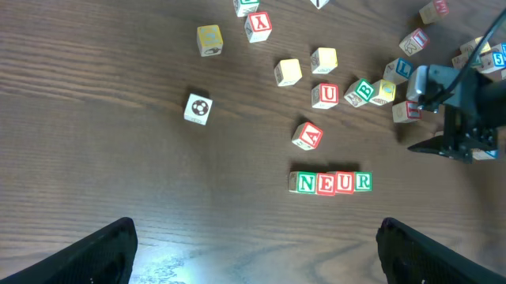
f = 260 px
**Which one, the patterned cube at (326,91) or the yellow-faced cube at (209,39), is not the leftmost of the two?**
the patterned cube

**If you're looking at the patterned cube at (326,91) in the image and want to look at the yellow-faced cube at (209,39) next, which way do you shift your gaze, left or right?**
left

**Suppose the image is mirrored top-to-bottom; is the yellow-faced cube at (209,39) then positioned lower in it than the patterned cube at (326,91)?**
yes

